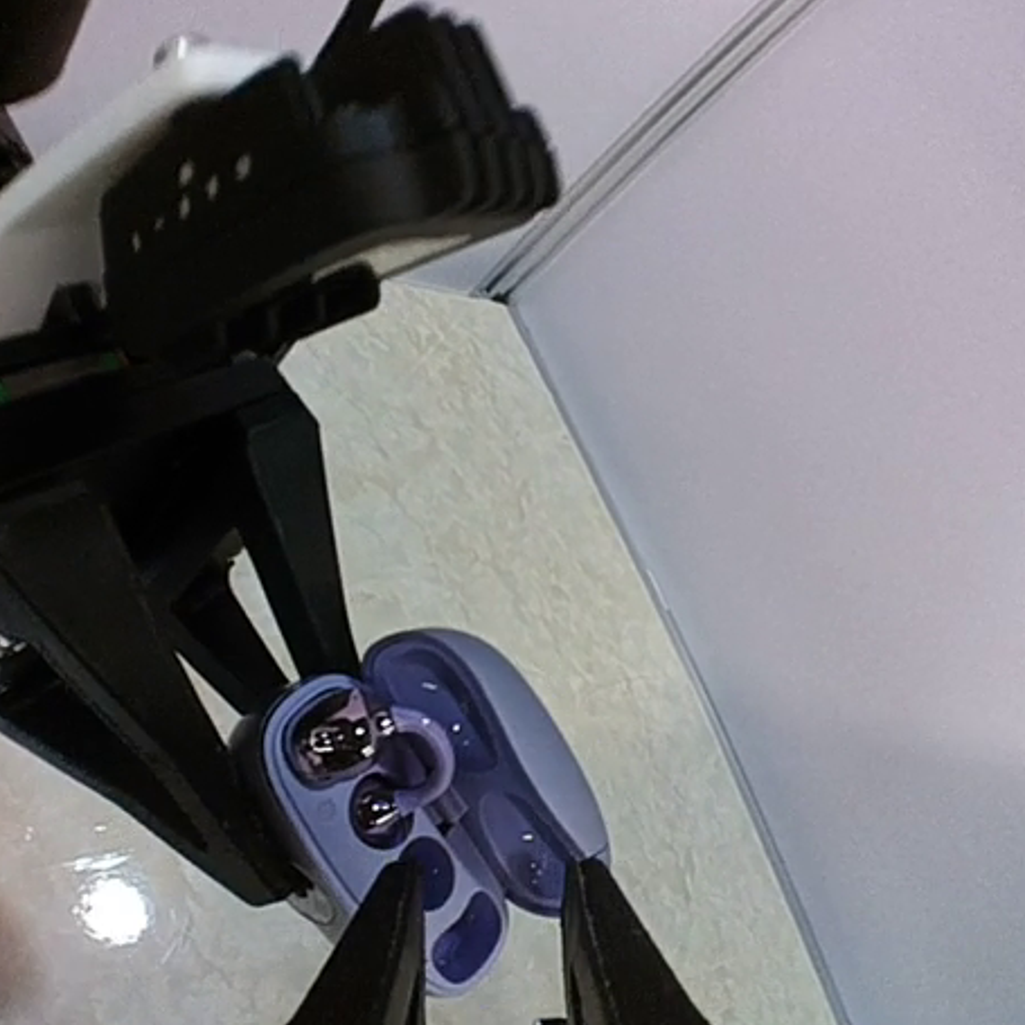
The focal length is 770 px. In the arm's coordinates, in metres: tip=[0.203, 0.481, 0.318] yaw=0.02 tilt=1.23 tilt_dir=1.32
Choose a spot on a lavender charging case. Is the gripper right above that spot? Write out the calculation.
Lavender charging case: pixel (496, 839)
Going straight down, the gripper lands at: (97, 962)
Gap right in the picture ≈ 0.016 m
Gap up in the picture ≈ 0.015 m
Picture right, in the arm's axes = (cos(yaw), sin(yaw)) = (cos(0.02), sin(0.02)) = (1.000, 0.020)
Picture up, in the arm's axes = (-sin(yaw), cos(yaw)) = (-0.020, 1.000)
Move = gap right × picture right + gap up × picture up = 0.016 × (1.000, 0.020) + 0.015 × (-0.020, 1.000) = (0.016, 0.015) m
Goal = tip + move = (0.203, 0.481) + (0.016, 0.015) = (0.219, 0.496) m
Distance to move = √(0.016² + 0.015²) = 0.022 m
Lined up (within 0.02 m)? 0.022 ≥ 0.02, so no
